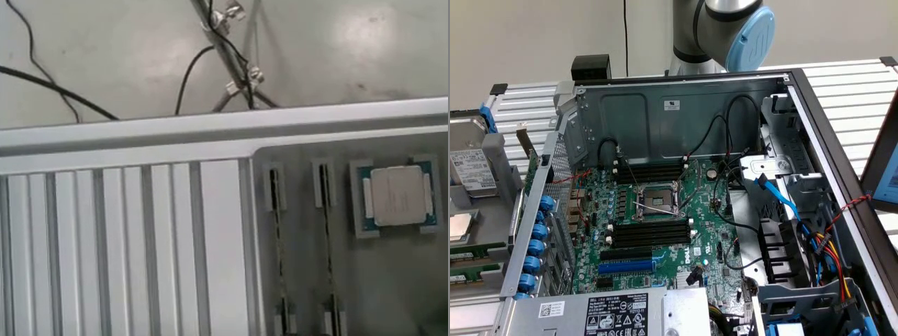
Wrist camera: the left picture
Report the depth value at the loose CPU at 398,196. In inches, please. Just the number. 11.9
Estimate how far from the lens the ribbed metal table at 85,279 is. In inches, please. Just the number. 14.1
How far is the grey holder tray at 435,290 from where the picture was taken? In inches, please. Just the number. 12.1
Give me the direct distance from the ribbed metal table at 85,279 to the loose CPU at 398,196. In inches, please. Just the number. 10.0
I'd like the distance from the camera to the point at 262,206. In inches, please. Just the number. 13.1
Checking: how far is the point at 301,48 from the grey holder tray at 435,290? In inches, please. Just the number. 39.4
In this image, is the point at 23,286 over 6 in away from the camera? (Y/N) Y.
